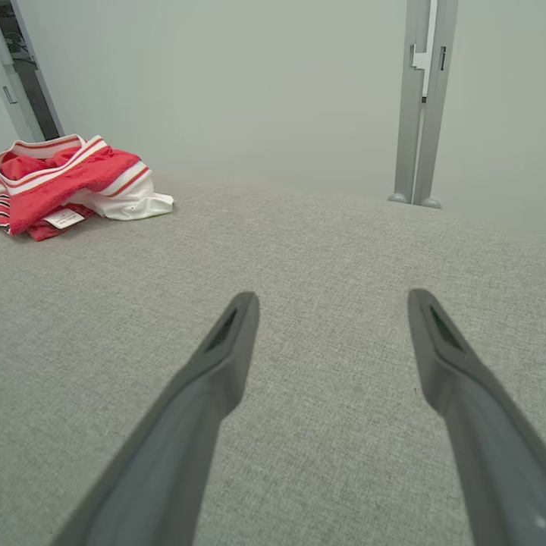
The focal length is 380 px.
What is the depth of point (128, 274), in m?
0.32
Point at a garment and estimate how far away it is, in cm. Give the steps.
Pixel: (67, 169)
Edge pixels: (4, 189), (150, 170)
Apparent span = √((150 − 4)² + (189 − 170)²) = 147 px
Physical span ≈ 16.6 cm
Distance from the camera = focal length × physical span ÷ apparent span = 380 × 16.6 ÷ 147 = 42.9 cm
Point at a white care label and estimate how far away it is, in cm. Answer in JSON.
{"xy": [61, 218], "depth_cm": 37.3}
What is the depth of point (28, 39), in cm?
94.5
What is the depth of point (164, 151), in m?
0.97
